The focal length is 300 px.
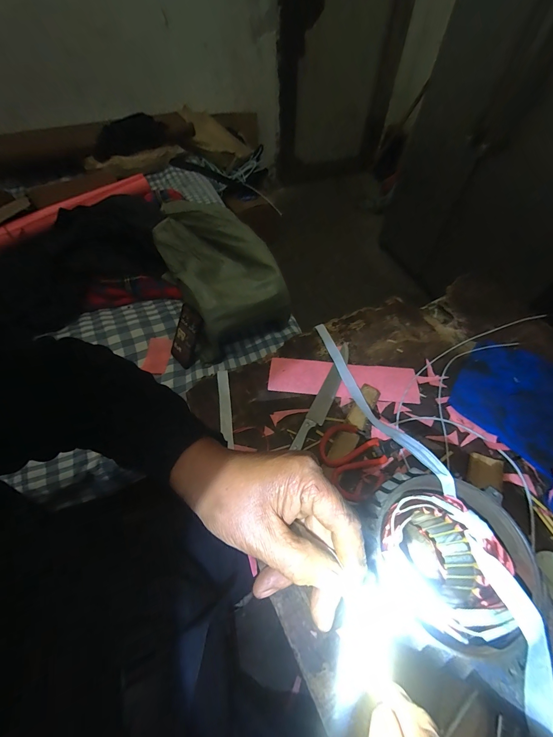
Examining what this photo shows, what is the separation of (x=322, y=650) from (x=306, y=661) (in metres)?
0.022

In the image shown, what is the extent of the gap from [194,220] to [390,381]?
70.4cm

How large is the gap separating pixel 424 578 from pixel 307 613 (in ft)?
0.534

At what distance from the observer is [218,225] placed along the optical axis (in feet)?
2.708

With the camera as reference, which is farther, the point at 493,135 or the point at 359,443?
the point at 493,135

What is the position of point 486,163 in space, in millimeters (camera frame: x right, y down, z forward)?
(819, -798, 1158)

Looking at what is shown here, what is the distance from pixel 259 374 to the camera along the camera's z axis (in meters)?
0.553

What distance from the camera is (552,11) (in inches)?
31.36

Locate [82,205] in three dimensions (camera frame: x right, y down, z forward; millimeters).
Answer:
(-641, -539, 980)

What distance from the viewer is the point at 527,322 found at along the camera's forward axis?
62.3 centimetres

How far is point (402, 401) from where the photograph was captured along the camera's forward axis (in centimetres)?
52.5

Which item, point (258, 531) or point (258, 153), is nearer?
point (258, 531)

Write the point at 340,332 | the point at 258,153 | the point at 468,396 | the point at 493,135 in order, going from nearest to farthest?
the point at 468,396 < the point at 340,332 < the point at 493,135 < the point at 258,153

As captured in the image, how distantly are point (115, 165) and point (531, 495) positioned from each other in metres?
1.830

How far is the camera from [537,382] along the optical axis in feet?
1.756

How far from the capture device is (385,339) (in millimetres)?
602

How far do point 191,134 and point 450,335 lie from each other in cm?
160.4

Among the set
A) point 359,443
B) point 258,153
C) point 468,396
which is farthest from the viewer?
point 258,153

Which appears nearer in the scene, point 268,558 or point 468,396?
point 268,558

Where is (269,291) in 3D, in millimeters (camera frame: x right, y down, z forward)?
(-18, -190, 733)

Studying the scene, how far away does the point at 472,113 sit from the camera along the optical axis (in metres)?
1.064

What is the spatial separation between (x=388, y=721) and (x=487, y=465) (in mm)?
411

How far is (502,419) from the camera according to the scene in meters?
0.496
